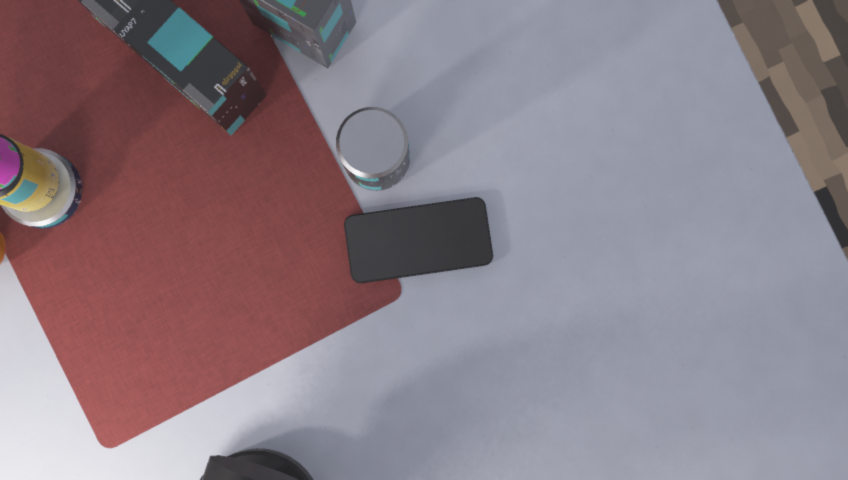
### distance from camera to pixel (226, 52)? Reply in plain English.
Its depth is about 1.22 metres.

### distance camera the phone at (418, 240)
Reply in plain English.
Looks like 1.33 metres.

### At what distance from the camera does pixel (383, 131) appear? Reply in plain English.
I'd estimate 1.24 metres.

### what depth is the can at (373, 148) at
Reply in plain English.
Maybe 1.24 metres.

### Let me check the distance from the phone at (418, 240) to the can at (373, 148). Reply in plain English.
It comes to 0.14 metres.

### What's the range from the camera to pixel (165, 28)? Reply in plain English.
Somewhere near 1.22 metres.

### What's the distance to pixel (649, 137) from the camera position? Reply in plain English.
Maybe 1.35 metres.

